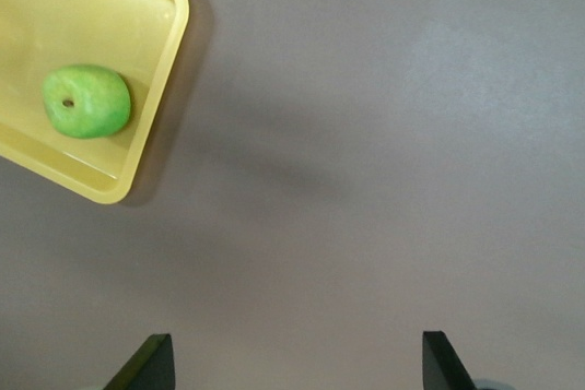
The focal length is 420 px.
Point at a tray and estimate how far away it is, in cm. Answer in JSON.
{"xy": [39, 9], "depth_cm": 46.5}
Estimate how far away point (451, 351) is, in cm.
13.1
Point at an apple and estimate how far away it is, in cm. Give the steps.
Pixel: (85, 102)
Endpoints: (82, 65), (92, 137)
Apparent size = √((92 − 82)² + (137 − 65)²) = 73 px
Real size ≈ 7.1 cm
Depth = focal length × real size ÷ apparent size = 420 × 7.1 ÷ 73 = 40.8 cm
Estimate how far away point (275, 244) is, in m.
0.49
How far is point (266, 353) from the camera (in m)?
0.53
